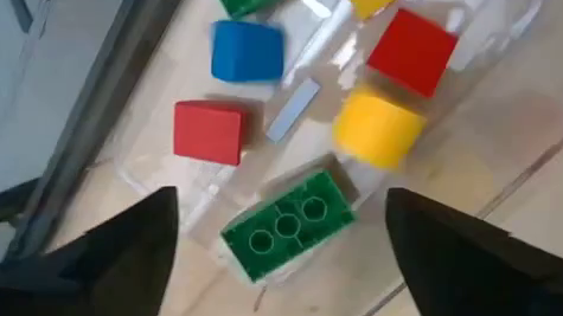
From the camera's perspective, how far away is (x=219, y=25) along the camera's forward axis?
0.19 metres

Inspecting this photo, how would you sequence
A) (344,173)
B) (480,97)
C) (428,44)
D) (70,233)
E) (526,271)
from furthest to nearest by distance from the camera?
(70,233)
(344,173)
(480,97)
(428,44)
(526,271)

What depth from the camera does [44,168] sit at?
240 millimetres

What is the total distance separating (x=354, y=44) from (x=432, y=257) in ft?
0.43

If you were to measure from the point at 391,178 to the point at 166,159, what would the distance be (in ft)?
0.44

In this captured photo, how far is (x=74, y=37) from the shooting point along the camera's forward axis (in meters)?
0.20

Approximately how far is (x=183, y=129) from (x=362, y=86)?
9.6 centimetres

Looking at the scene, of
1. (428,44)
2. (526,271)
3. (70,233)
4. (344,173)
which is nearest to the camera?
(526,271)

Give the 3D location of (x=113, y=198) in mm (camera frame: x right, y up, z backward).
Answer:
(-117, -28, -258)

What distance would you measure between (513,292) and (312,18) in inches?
6.25

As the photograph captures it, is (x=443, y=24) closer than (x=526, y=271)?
No

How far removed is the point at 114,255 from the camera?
6.4 cm

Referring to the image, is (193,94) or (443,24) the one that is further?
(193,94)

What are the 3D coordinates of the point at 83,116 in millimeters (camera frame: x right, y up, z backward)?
(-120, 25, -223)

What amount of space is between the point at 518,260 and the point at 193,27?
18.8cm

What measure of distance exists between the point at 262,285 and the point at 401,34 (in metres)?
0.17

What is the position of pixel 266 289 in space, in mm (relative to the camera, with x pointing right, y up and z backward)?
(-11, -84, -247)

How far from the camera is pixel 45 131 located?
22.8 centimetres

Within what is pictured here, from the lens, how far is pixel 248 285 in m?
0.25

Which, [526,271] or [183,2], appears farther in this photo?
[183,2]

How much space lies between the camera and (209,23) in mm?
205

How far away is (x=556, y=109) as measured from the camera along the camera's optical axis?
0.18 m

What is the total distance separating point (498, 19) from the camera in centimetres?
17.6
